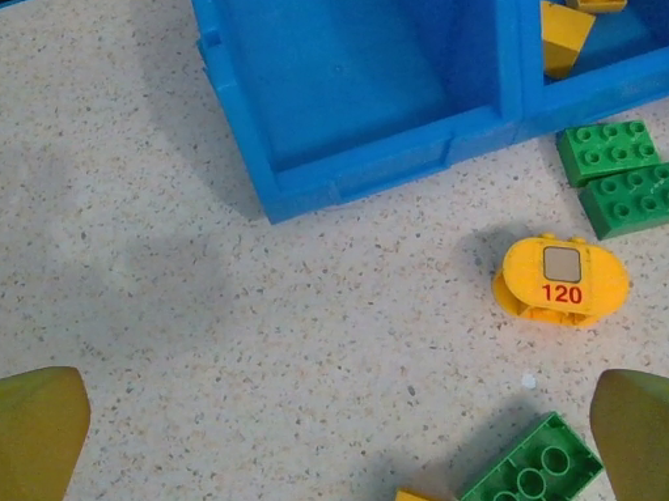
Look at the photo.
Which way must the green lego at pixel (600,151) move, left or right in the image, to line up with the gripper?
Left
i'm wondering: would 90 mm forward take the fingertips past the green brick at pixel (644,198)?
No
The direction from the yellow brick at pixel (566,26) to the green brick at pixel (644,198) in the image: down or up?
Down
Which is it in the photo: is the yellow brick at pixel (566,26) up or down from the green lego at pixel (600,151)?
Up
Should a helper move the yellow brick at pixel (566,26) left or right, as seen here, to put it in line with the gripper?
Left
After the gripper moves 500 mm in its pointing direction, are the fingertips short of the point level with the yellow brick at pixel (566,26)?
No
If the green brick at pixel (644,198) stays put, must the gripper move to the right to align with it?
Yes
